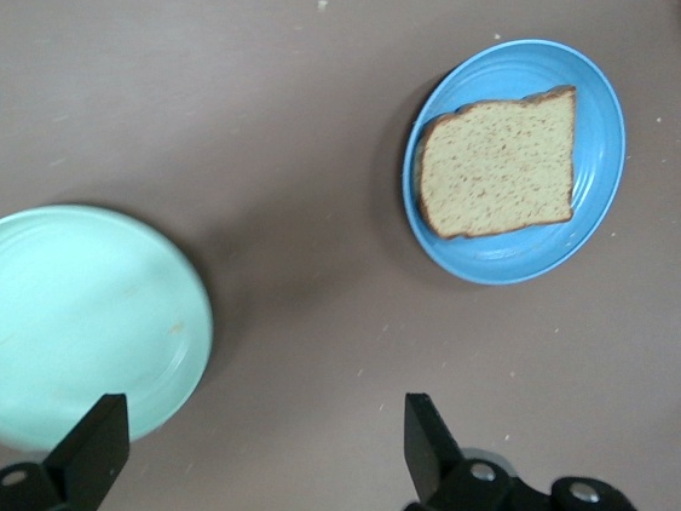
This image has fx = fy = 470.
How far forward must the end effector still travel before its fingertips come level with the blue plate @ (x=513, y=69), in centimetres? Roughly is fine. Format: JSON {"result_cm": 23}
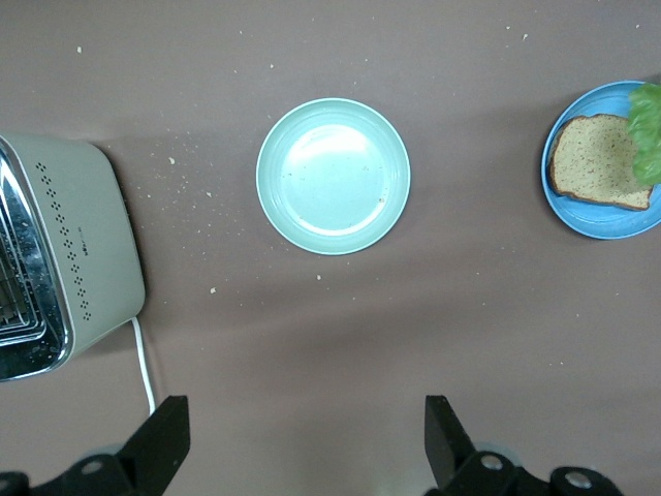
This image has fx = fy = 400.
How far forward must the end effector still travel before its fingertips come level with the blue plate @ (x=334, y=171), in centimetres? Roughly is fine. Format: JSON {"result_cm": 38}
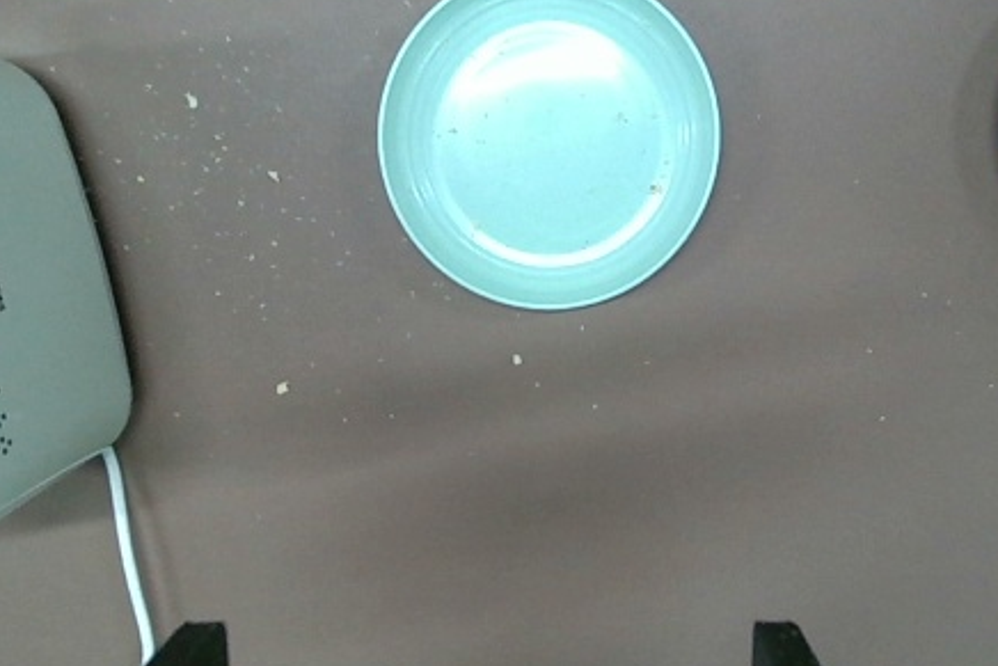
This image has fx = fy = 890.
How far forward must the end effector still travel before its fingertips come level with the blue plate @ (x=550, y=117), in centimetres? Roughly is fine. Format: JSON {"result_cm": 38}
